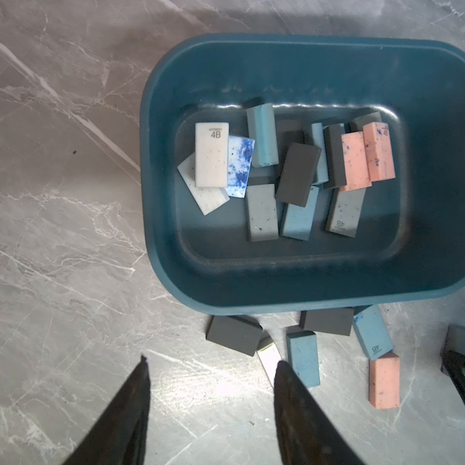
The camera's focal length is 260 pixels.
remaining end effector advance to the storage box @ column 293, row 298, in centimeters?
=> about 7.5 cm
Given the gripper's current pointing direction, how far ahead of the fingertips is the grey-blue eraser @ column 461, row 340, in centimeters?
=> about 12.0 cm
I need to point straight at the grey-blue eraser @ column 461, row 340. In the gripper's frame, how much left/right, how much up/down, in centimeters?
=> right: 24.4 cm, then down: 12.0 cm
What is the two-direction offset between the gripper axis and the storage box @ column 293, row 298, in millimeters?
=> right: 54 mm, then down: 31 mm
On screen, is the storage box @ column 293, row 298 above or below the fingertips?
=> above
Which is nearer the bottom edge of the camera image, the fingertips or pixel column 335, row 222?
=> the fingertips
